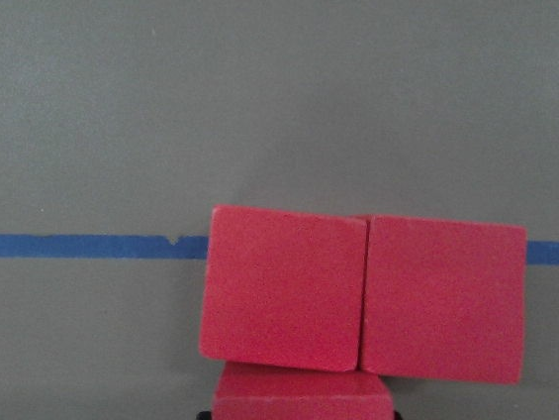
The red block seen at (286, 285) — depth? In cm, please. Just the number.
14.8
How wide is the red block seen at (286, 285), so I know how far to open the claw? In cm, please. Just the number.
5.1
